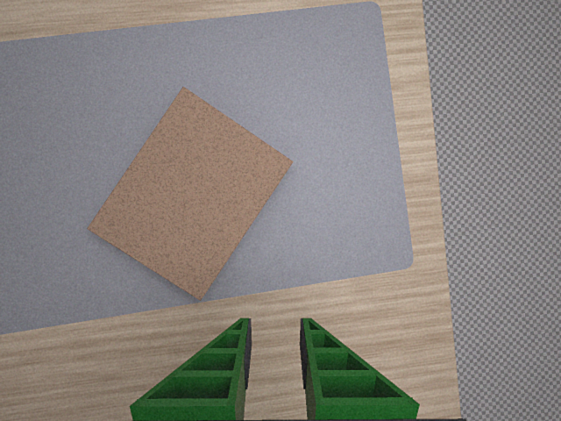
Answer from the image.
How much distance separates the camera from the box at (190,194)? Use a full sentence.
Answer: The depth of the box at (190,194) is 26.4 cm.
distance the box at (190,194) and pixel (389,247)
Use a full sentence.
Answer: The direct distance between the box at (190,194) and pixel (389,247) works out to 19.0 cm.
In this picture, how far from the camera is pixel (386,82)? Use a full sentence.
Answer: In this image, the depth of pixel (386,82) is roughly 29.6 cm.
